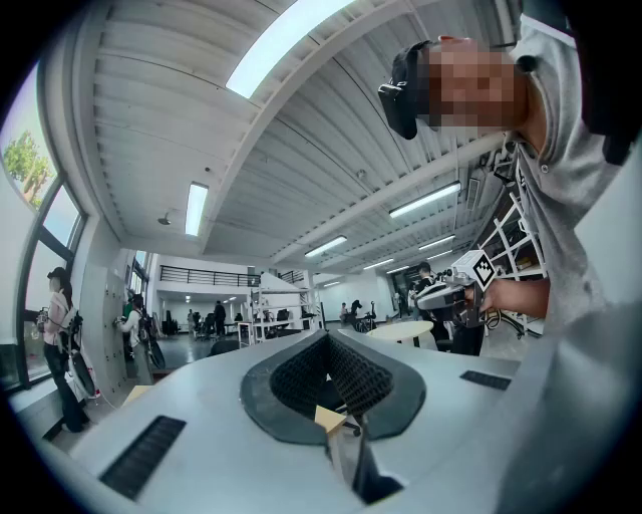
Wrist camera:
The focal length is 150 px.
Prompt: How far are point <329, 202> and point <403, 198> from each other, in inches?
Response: 55.5

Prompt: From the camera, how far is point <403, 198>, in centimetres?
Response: 254.2

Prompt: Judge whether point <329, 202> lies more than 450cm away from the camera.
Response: nope

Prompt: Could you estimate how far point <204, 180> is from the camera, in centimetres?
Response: 151.0

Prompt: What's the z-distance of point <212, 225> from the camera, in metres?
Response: 2.110

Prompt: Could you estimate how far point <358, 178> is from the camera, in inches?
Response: 78.6

